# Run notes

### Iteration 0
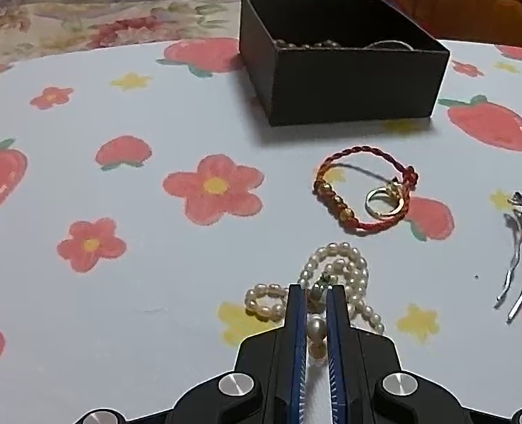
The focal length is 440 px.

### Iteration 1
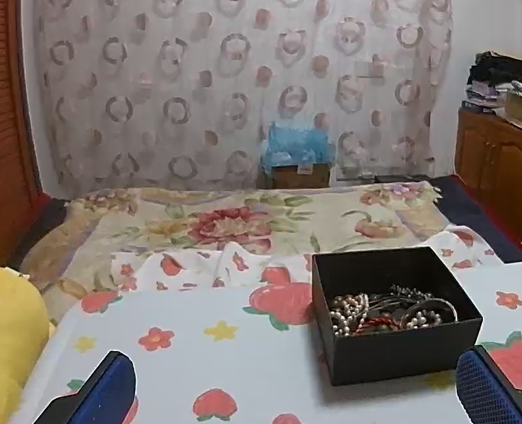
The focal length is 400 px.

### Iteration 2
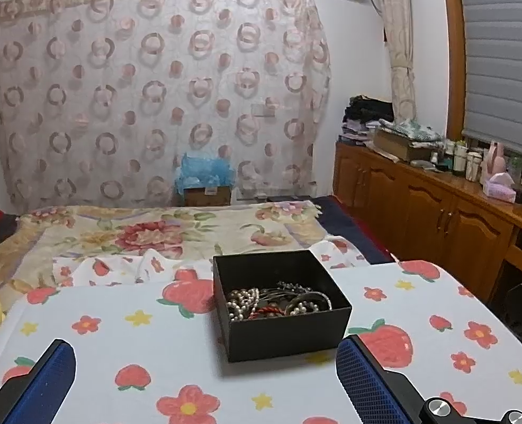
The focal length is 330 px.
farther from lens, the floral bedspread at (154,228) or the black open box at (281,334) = floral bedspread
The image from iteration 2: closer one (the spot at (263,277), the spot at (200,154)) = spot at (263,277)
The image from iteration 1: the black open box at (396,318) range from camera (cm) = 35.7
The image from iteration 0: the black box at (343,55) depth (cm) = 25.9
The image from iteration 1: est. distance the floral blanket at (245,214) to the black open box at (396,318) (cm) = 100.6
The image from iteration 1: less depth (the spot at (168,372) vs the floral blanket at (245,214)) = spot at (168,372)
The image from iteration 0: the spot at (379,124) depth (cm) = 30.0
